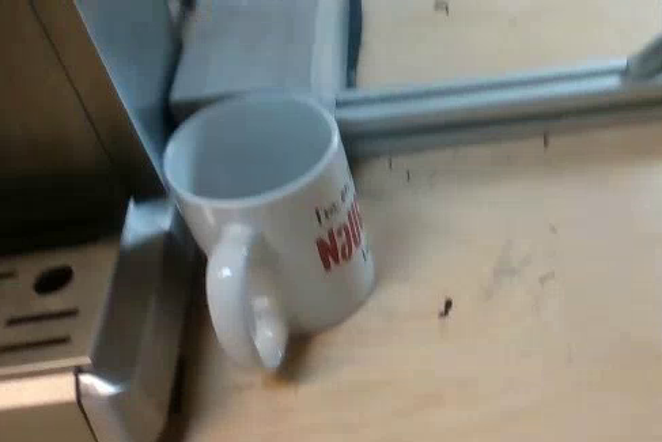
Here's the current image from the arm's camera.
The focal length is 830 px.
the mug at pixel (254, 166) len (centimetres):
11.9
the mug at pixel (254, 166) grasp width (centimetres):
7.5
